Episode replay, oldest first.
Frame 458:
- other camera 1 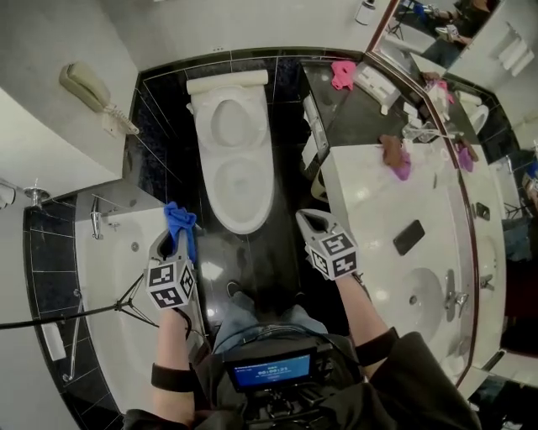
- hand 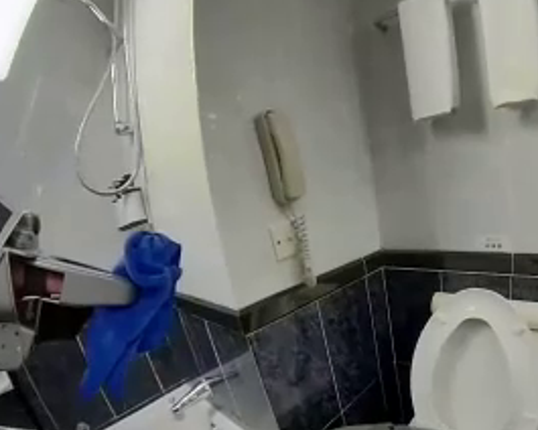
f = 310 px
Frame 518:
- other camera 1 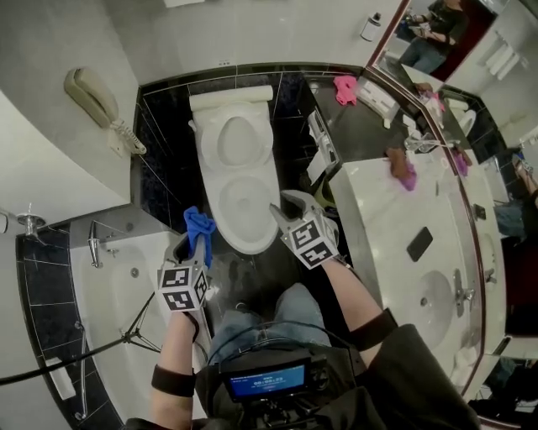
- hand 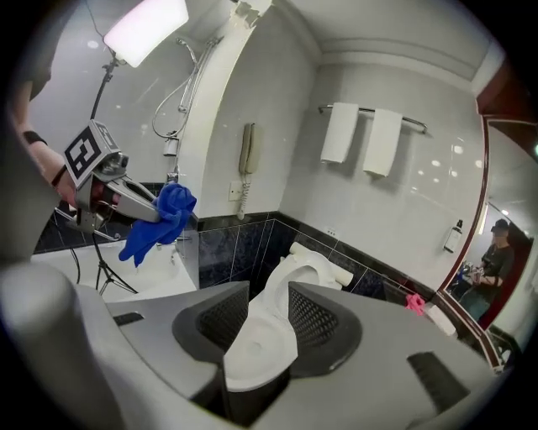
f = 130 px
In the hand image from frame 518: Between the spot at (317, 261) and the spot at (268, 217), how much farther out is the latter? Approx. 308 mm
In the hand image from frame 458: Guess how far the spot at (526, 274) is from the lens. Approx. 615 mm
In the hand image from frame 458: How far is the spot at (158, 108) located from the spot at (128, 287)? Approx. 690 mm
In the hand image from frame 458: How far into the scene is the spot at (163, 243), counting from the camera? Approx. 336 mm
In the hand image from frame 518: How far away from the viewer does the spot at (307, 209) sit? Approx. 795 mm
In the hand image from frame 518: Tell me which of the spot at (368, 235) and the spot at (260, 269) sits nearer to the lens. The spot at (368, 235)
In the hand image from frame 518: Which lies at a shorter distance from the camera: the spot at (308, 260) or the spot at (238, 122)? The spot at (238, 122)
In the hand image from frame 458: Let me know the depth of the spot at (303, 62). Approx. 857 mm
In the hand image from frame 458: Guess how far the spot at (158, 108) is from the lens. Approx. 873 mm
